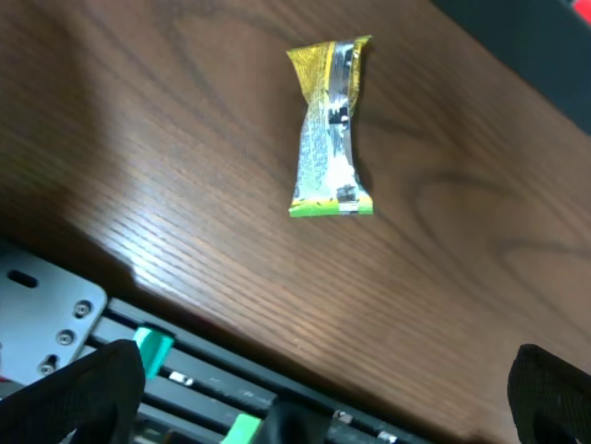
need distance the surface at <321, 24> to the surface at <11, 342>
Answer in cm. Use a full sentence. The surface at <321, 24> and the surface at <11, 342> are 26.9 centimetres apart.
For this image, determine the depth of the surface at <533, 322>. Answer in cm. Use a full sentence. In this image, the depth of the surface at <533, 322> is roughly 33.3 centimetres.
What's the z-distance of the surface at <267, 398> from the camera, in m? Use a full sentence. The z-distance from the camera to the surface at <267, 398> is 0.274 metres.
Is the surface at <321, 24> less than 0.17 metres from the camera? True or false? False
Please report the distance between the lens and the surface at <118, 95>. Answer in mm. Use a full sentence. From the lens, the surface at <118, 95> is about 262 millimetres away.
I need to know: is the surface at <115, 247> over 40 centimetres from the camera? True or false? False
